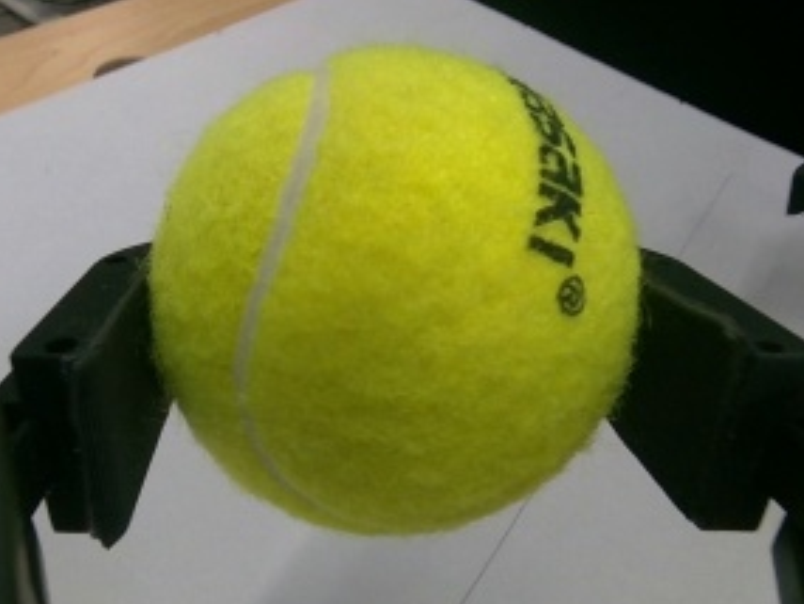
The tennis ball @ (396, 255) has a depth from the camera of 6.7 cm.
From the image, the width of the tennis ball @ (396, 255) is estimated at 6.4 cm.
